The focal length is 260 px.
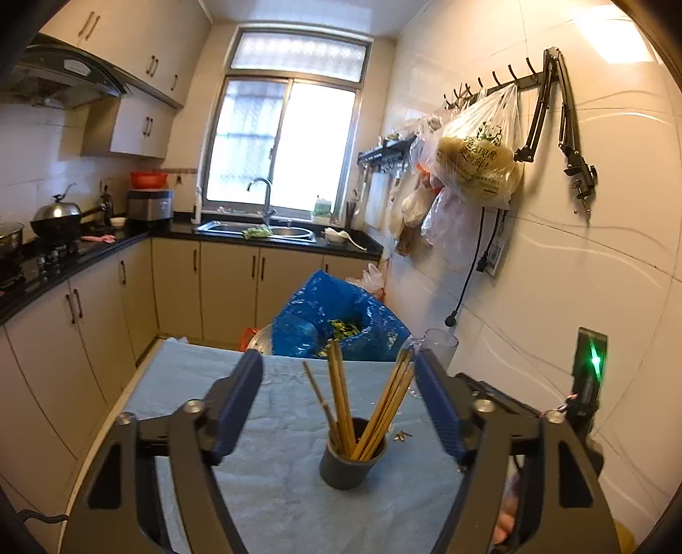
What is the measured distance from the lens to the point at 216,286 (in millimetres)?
1469

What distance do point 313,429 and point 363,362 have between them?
0.259 m

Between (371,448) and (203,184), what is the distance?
212.8 centimetres

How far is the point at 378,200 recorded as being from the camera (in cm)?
162.4

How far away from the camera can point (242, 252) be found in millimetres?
1425

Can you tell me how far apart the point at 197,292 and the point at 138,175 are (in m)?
0.983

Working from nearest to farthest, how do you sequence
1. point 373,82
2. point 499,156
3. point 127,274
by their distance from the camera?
point 499,156 < point 127,274 < point 373,82

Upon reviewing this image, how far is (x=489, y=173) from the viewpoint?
0.501 m

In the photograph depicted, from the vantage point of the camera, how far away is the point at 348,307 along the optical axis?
925mm

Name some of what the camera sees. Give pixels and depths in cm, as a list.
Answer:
- grey cup (352, 466): 28.0 cm
- blue bag (341, 324): 94.5 cm
- cloth-covered table (204, 374): 48.0 cm

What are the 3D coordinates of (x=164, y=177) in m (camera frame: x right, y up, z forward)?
(-1.301, 0.789, 1.515)

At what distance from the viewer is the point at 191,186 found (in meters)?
1.696

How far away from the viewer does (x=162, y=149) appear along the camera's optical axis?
4.842 feet

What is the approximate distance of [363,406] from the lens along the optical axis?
501mm

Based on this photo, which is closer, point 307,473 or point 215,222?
point 307,473

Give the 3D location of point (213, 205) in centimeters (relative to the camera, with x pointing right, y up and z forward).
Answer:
(-102.8, 64.0, 190.1)

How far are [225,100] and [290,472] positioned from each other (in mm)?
2385

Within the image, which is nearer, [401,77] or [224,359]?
[224,359]
